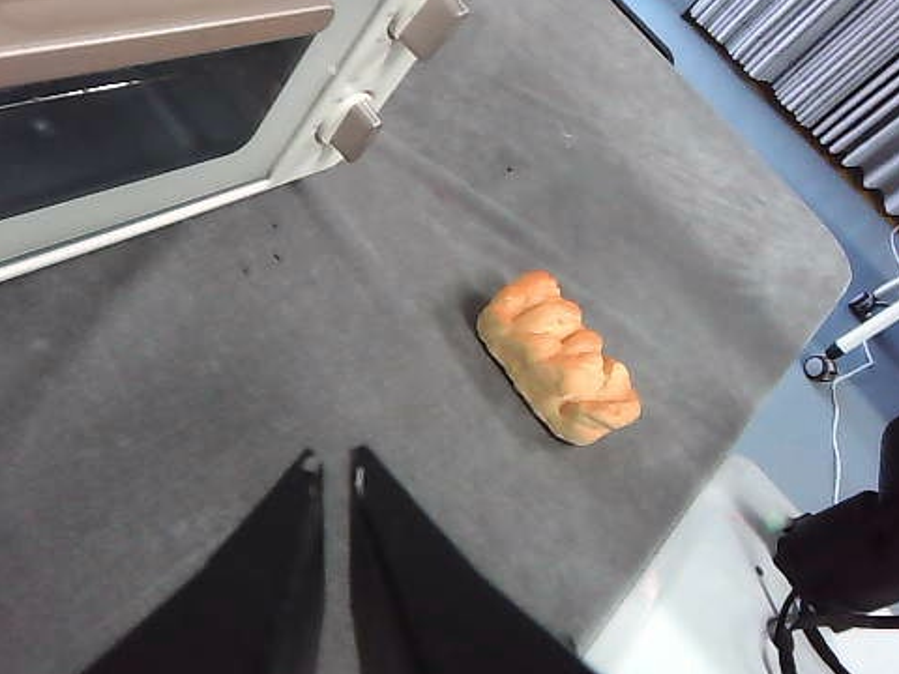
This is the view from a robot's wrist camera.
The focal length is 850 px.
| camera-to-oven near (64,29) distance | 8 inches |
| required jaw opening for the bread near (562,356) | 2 inches |
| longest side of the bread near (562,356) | 4 inches |
